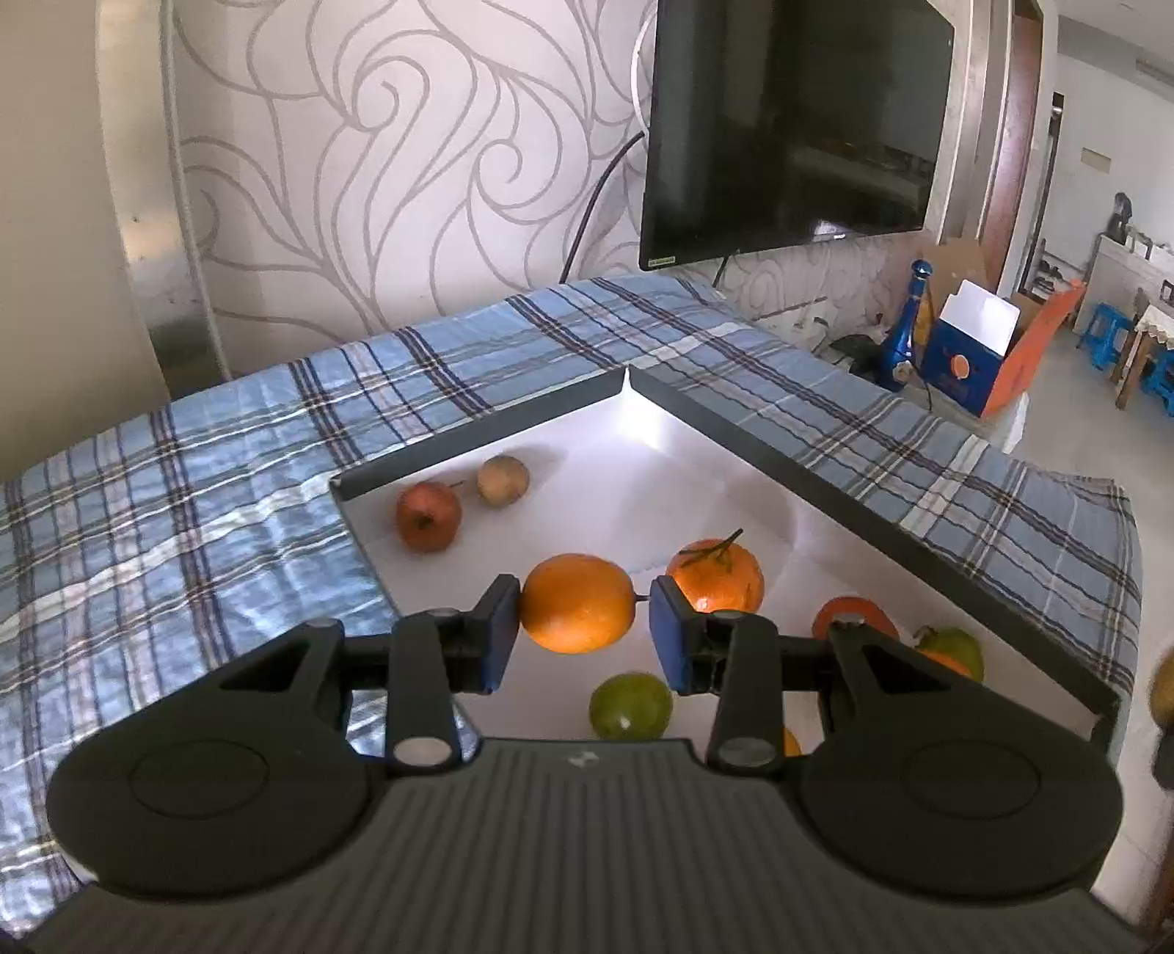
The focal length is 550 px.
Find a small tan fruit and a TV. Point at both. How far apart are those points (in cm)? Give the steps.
Small tan fruit: pixel (503, 478), depth ≈ 25.9 cm
TV: pixel (797, 124), depth ≈ 61.6 cm
Difference across the image ≈ 58.0 cm
Depth difference = 61.6 - 25.9 = 35.7 cm
Straight-line distance = √(difference across the image² + depth difference²) = √(58.0² + 35.7²) = 68.1 cm
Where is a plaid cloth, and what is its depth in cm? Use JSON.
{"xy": [161, 548], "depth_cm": 23.1}
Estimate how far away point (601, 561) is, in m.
0.148
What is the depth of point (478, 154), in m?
0.489
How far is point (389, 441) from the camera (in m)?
0.314
